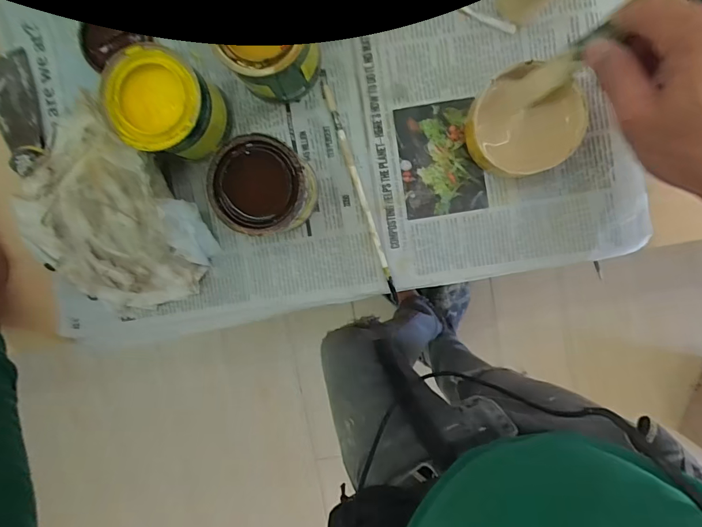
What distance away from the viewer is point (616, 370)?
1.147 m

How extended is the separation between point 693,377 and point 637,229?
45.42 inches

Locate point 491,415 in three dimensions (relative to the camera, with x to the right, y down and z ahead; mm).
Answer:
(159, 173, 483)

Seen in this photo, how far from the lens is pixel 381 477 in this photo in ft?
1.628

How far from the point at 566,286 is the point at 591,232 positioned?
35.74 inches

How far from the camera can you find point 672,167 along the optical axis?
0.830 ft

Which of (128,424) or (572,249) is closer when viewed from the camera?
(572,249)

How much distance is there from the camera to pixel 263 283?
0.386m

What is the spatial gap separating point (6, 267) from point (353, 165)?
32.5cm

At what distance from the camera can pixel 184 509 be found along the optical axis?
1100mm

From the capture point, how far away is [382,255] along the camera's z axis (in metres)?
0.372

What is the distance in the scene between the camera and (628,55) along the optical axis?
266 millimetres

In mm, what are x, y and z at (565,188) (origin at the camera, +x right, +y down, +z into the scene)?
(185, -64, 367)

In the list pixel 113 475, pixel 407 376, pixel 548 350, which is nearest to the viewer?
pixel 407 376

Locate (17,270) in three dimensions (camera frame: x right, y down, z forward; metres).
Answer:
(-0.310, 0.006, 0.395)

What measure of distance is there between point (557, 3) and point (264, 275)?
13.26 inches

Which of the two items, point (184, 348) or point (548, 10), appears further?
point (184, 348)

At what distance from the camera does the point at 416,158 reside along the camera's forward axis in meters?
0.370

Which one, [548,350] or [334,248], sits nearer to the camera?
[334,248]

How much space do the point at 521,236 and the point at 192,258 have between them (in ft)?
0.943

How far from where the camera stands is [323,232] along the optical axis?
1.253 feet

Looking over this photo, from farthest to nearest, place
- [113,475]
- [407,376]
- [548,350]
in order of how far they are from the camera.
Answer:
[548,350], [113,475], [407,376]

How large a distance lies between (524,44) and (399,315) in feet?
2.491
